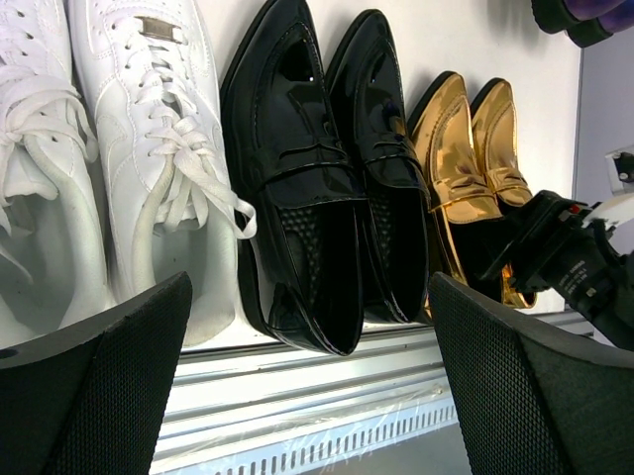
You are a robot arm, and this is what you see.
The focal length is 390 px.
The real-world distance between the black loafers @ (327, 188) and the white sneakers @ (150, 149) is approximately 5.0 inches.
The spot at (475, 403) lies at a distance from the spot at (611, 258) of about 11.3 inches.
The vector from the spot at (7, 362) to the spot at (546, 47) has a length of 30.2 inches.
From the lens, the black loafers @ (327, 188) is about 11.4 inches away.
